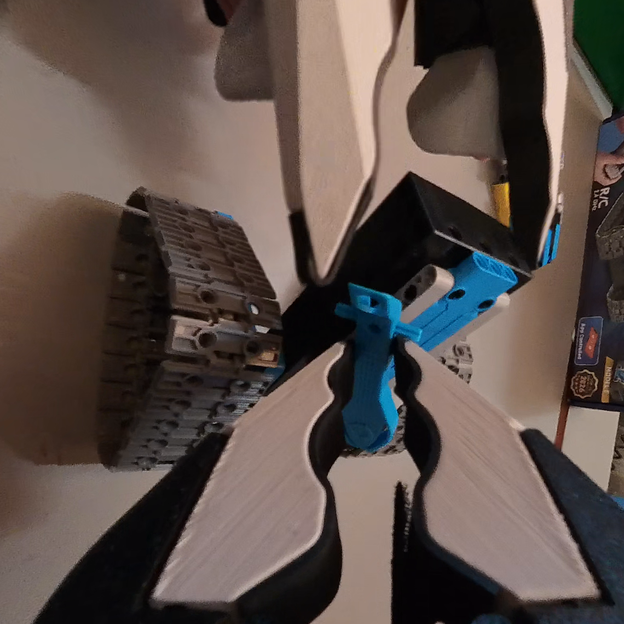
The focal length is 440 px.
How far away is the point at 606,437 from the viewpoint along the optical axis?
1.664 feet

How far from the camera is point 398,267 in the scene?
0.14m

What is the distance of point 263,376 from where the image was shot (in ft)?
0.52

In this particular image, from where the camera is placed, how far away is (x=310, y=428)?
0.09 metres

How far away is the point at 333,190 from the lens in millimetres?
98

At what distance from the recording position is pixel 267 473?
0.08 metres

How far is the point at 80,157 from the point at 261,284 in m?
0.10

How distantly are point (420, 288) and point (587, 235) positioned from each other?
44.6 cm

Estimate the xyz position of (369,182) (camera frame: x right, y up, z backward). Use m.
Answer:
(0.013, 0.026, -0.098)

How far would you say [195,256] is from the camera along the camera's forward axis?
16.9cm

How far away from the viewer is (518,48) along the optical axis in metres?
0.14

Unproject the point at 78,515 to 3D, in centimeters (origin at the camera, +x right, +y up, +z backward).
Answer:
(-9.9, -8.9, -19.4)

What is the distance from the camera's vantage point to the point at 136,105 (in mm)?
226

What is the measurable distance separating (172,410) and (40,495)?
0.08 meters

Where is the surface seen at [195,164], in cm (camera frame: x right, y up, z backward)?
(-5.2, 6.6, -23.8)
